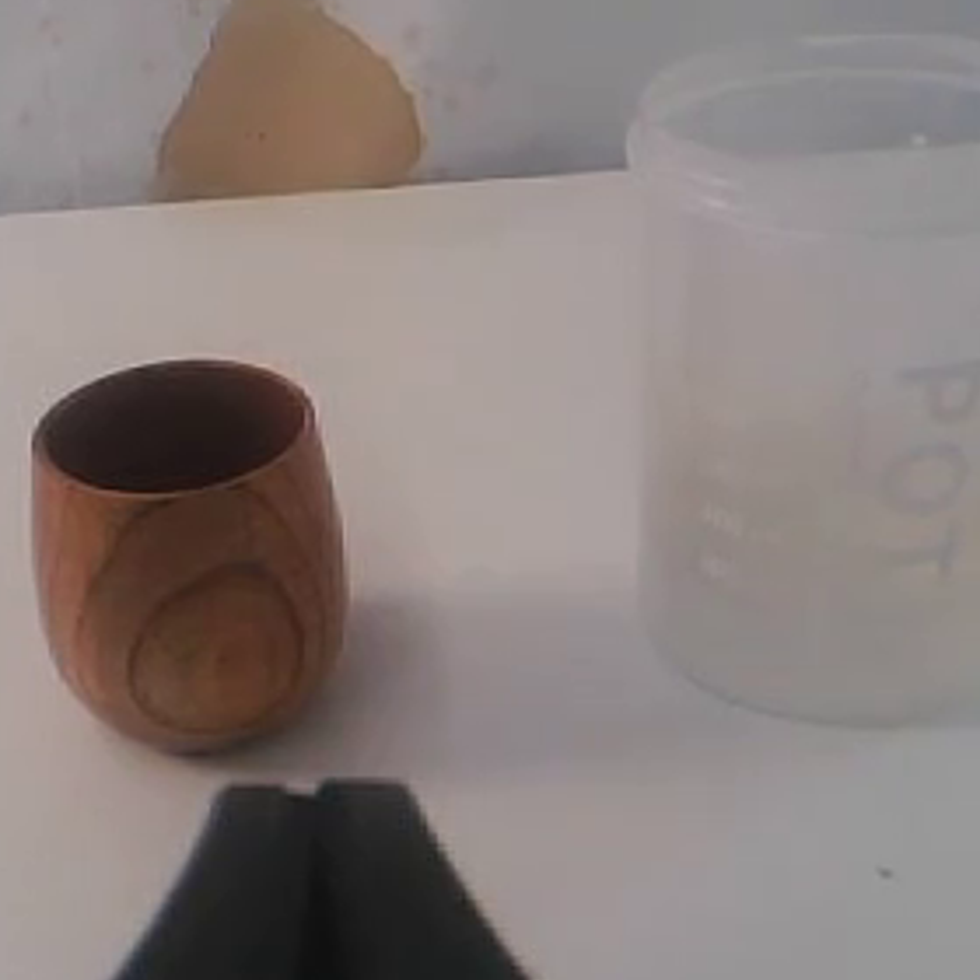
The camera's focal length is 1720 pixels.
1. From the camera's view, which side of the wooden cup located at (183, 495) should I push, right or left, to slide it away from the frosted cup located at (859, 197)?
right
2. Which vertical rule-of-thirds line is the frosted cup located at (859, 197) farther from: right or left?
left
